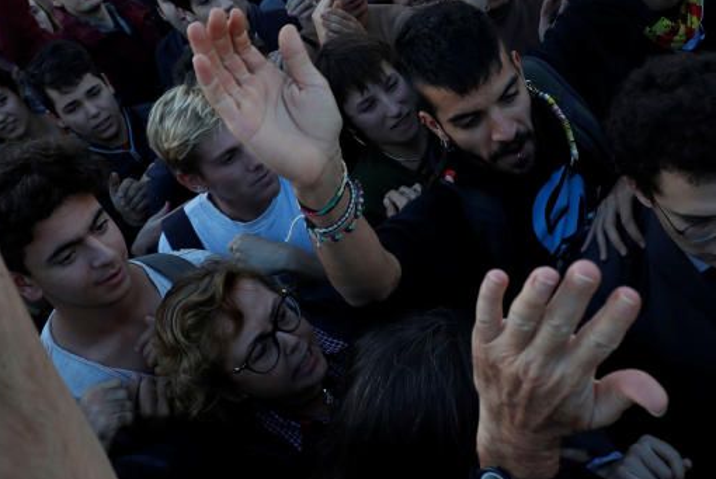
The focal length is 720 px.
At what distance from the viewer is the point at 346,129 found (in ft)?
9.52

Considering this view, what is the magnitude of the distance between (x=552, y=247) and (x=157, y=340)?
118 centimetres

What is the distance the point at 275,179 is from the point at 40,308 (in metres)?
1.13

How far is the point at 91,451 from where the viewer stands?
2.80ft

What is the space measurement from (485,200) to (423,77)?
1.40 feet

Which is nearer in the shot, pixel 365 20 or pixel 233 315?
pixel 233 315

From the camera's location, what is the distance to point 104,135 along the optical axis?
12.2ft

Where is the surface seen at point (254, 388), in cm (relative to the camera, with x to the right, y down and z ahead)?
(-27, 38, 192)

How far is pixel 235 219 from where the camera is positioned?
270 centimetres

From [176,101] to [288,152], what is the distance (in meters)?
1.01

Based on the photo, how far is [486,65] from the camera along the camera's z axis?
2116 mm

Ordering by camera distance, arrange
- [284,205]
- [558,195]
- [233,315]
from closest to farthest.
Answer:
1. [233,315]
2. [558,195]
3. [284,205]

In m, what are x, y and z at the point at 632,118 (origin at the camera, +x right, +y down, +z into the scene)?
(0.72, -0.32, 1.86)

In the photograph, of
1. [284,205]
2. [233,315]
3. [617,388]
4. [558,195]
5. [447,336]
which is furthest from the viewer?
[284,205]

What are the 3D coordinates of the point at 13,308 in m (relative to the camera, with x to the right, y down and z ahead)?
(-0.38, 0.07, 0.81)

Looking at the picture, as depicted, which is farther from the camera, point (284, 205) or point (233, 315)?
point (284, 205)

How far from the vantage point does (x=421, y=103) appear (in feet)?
7.72

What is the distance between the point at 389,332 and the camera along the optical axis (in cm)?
165

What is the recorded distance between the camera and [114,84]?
4.56m

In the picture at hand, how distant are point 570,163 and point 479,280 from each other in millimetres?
470

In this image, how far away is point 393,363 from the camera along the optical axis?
1530mm

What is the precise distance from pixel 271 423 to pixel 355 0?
2354 millimetres

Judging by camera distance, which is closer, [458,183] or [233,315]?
[233,315]
